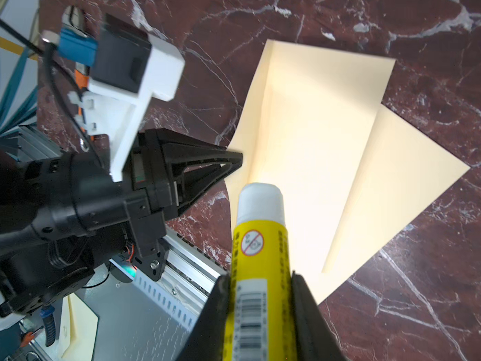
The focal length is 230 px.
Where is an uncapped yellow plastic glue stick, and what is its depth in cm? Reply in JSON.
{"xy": [260, 234], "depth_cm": 9.5}
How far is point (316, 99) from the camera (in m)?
0.234
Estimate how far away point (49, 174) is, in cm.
15.8
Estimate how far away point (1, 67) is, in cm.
41.4
